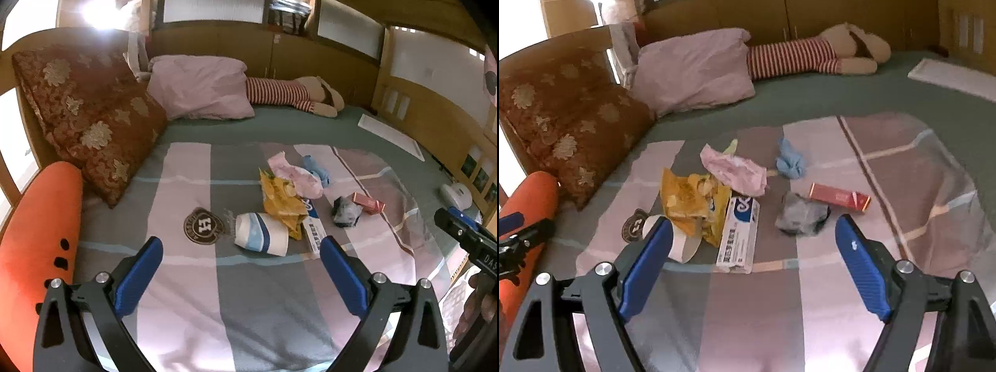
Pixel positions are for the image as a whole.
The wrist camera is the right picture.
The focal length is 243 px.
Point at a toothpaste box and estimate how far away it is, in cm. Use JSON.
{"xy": [738, 233], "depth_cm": 34.2}
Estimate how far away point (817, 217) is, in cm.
33.7
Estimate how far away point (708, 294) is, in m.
0.28
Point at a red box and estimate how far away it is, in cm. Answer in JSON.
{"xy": [838, 195], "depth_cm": 33.1}
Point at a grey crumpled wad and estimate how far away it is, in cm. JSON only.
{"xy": [801, 216], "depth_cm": 32.7}
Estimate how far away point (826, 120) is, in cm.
62.0
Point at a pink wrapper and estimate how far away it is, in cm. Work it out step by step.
Position in the image: (734, 170)
Endpoints: (700, 159), (767, 184)
Apparent size = sqrt((767 - 700)**2 + (184 - 159)**2) = 72 px
Real size ~ 12.5 cm
Distance = focal length * real size / apparent size = 243 * 12.5 / 72 = 42.2 cm
